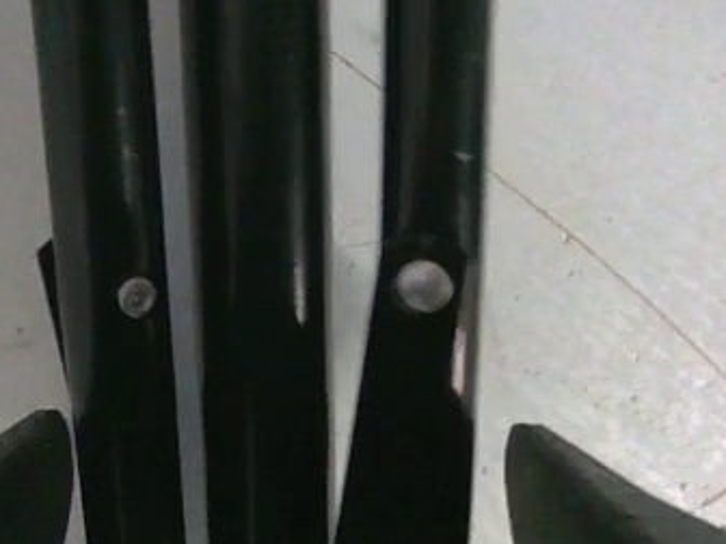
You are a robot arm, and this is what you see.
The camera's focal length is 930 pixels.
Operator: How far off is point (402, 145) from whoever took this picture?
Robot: Depth: 10.7 cm.
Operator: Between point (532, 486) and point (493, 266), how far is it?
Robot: My estimate is 4.5 cm.
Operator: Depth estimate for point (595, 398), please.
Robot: Depth: 18.0 cm.
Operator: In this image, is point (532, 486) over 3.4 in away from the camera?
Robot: Yes.
